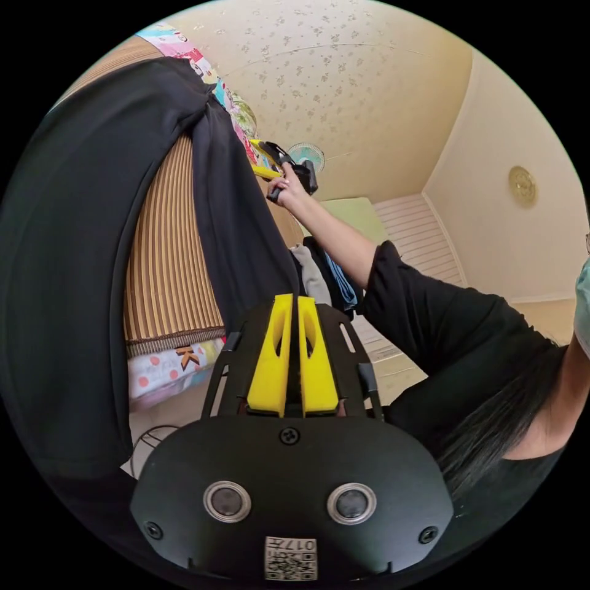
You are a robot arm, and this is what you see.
Report the depth value at pixel (330, 379). Measure in inches. Around 2.8 in
Report the depth value at pixel (267, 398). Measure in inches. Around 2.5 in
Report the depth value at pixel (401, 250). Measure in inches. Around 86.7 in
Report the depth value at pixel (335, 206). Measure in inches. Around 80.4 in
Report the depth value at pixel (185, 434). Measure in inches. Around 1.6 in
